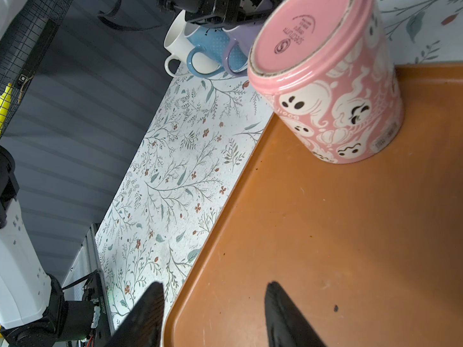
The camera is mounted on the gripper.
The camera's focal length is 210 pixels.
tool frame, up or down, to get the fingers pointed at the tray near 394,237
Down.

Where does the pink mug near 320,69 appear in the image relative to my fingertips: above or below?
Above.

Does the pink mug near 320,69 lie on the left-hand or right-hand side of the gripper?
Right.

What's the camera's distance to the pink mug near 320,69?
4.9 inches.

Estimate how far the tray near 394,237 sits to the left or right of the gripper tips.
5.4 inches right.

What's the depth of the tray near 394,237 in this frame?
6.3 inches.

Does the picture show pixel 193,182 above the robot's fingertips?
Yes.

